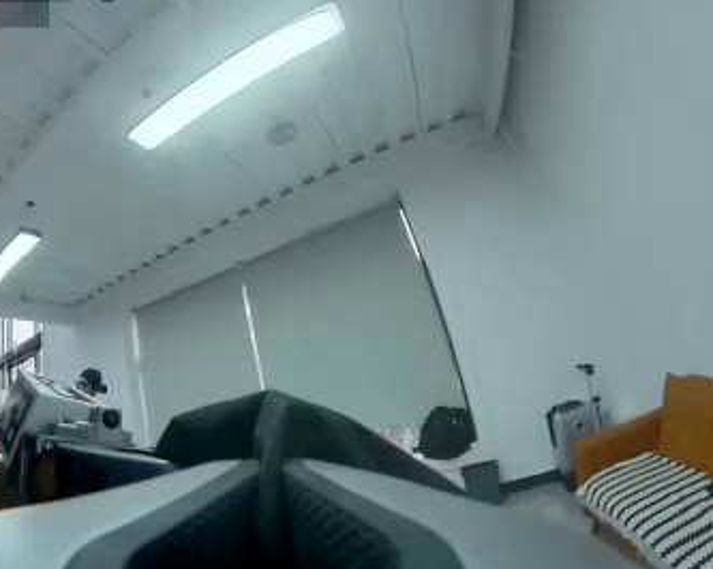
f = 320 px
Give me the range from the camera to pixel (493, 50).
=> 1.819 metres from the camera.
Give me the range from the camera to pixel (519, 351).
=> 2.294 metres from the camera.
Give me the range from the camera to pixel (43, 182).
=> 1.523 metres from the camera.
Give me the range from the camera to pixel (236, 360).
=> 2.953 metres from the camera.
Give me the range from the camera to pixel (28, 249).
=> 1.615 metres from the camera.
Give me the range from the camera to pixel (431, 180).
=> 2.695 metres from the camera.
